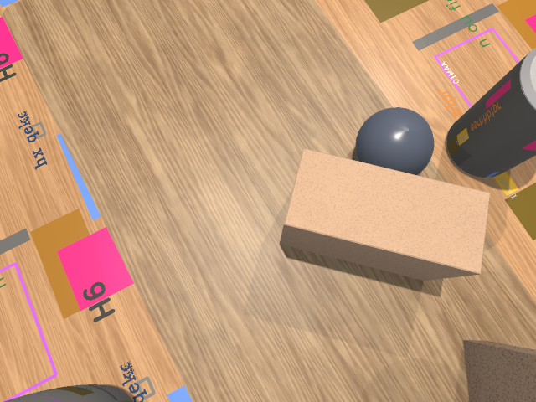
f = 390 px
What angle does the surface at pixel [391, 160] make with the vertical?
42 deg.
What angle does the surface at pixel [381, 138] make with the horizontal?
36 deg.
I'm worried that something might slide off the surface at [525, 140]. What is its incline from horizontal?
90 deg.
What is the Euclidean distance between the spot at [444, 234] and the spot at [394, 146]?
8.6 cm.
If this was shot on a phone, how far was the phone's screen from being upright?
76 deg.
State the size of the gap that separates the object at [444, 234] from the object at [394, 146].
1.5 cm.
